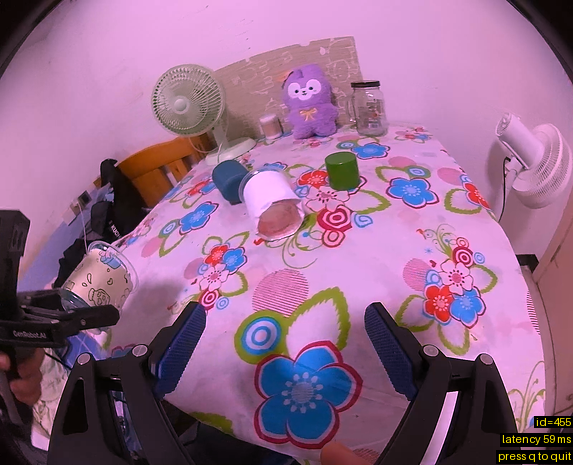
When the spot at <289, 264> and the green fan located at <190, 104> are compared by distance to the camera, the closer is the spot at <289, 264>.
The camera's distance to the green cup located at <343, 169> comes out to thirty centimetres.
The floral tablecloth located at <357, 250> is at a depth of twenty-three centimetres.
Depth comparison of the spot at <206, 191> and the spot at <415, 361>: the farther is the spot at <206, 191>.
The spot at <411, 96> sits forty-five centimetres from the camera.
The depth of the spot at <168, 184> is ninety centimetres.
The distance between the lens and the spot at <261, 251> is twenty-seven centimetres.
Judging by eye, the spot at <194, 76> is thirty-nine centimetres from the camera.
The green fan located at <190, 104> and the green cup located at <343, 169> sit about forty-three centimetres from each other.
